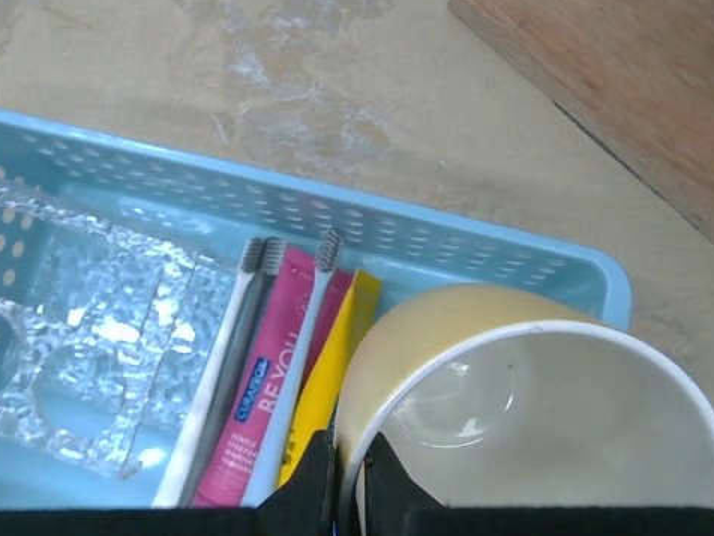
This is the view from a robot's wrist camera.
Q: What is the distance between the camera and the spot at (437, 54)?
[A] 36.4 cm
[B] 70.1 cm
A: [A] 36.4 cm
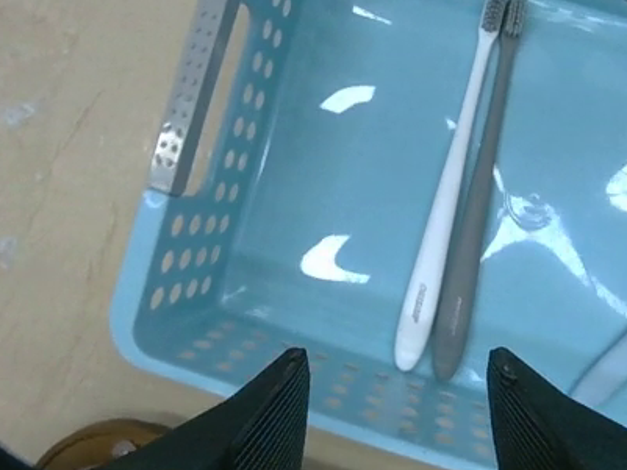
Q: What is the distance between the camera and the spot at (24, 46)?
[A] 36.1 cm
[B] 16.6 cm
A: [A] 36.1 cm
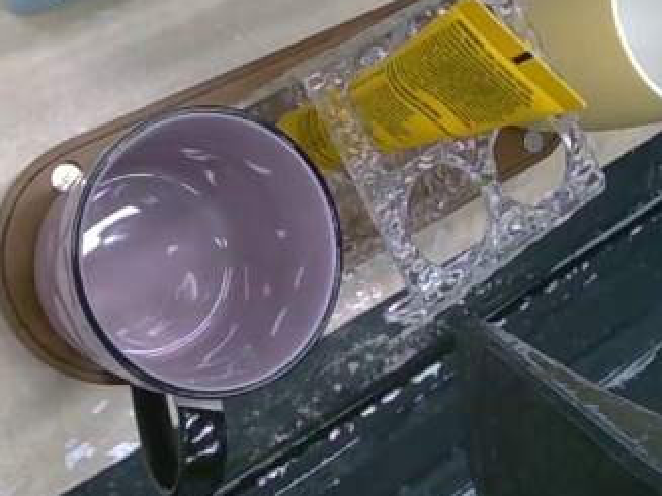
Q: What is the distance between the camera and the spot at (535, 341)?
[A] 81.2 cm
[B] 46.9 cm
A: [B] 46.9 cm
